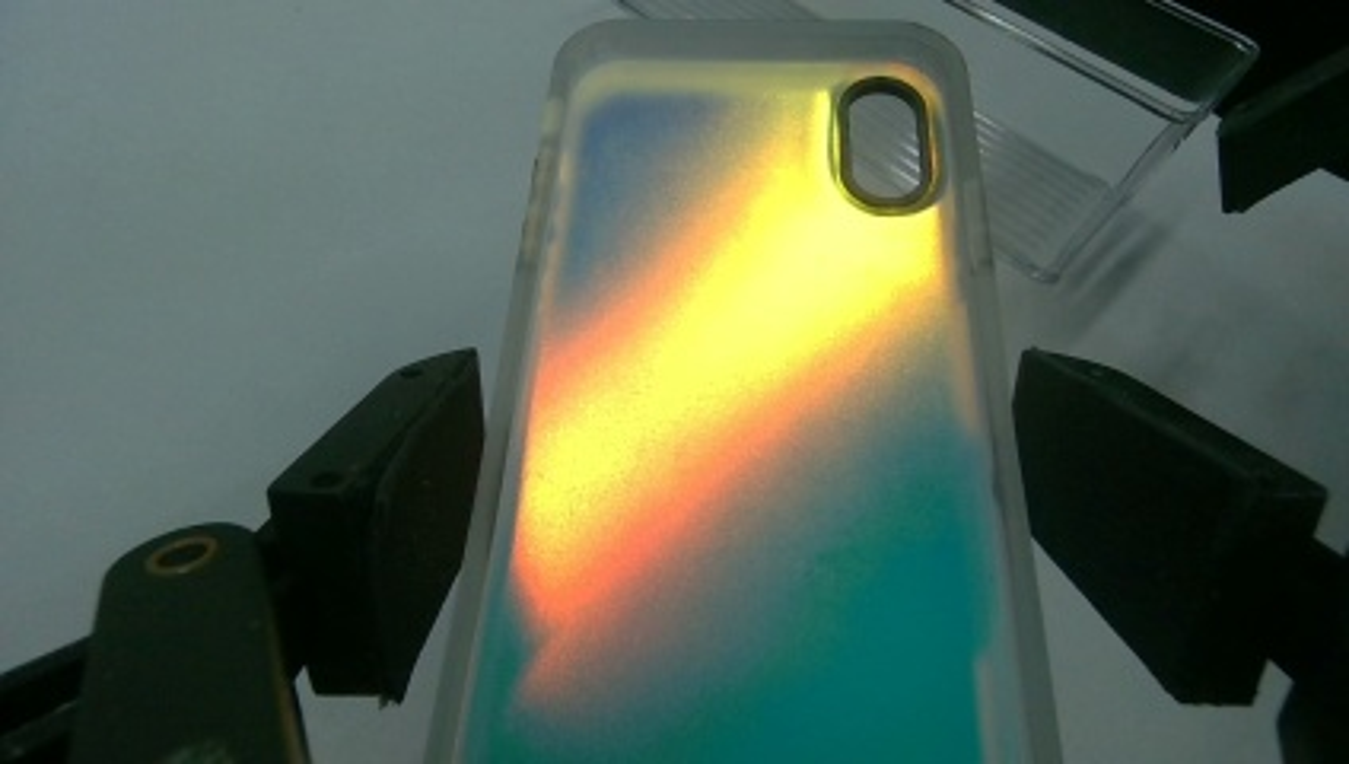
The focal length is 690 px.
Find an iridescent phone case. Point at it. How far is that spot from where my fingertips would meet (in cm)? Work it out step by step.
Where the fingertips would meet: at (736, 394), depth ~ 11.2 cm
Iridescent phone case: at (746, 584), depth ~ 8.0 cm
Forward = object depth - fingertip depth = 8.0 - 11.2 = -3.2 cm
Right of the fingertips ~ -0.2 cm
Down from the fingertips ~ 2.1 cm
Distance = sqrt(forward**2 + right**2 + down**2) = sqrt((-3.2)**2 + (-0.2)**2 + 2.1**2) = 3.8 cm
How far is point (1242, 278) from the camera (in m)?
0.297
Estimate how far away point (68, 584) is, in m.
0.145
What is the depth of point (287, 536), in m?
0.065
